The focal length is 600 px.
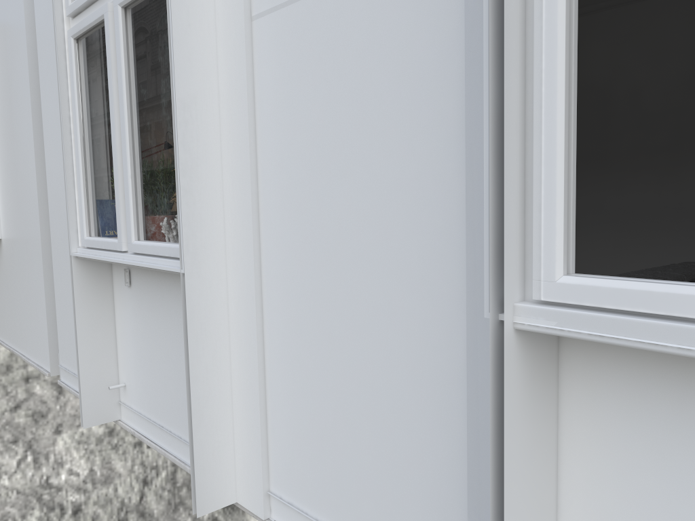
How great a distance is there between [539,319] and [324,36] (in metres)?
0.95

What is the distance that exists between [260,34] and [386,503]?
52.4 inches

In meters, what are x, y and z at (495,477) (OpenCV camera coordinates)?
(0.26, 0.38, 1.05)

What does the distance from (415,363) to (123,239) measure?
1398mm

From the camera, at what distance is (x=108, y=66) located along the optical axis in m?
2.26

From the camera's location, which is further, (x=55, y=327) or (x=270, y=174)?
(x=55, y=327)

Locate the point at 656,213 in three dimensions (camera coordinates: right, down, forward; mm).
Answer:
(2814, -410, 5478)

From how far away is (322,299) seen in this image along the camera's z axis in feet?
5.36

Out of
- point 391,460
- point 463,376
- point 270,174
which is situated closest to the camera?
point 463,376

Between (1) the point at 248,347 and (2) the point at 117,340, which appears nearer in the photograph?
(1) the point at 248,347

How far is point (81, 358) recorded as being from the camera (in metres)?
2.70

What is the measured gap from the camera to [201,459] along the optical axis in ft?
6.32

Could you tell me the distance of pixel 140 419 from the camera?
2662mm

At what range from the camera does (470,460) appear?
1.26 meters

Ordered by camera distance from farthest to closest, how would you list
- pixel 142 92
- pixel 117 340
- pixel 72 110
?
pixel 117 340, pixel 72 110, pixel 142 92

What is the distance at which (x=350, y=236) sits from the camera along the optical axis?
153 cm

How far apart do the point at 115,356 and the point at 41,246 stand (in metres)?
1.22

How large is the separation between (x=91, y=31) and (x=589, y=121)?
4862 mm

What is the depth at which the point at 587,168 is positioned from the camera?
19.5ft

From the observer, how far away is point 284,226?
5.70 ft

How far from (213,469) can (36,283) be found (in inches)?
93.9

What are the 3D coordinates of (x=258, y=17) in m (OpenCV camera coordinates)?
(-0.26, -0.70, 1.75)
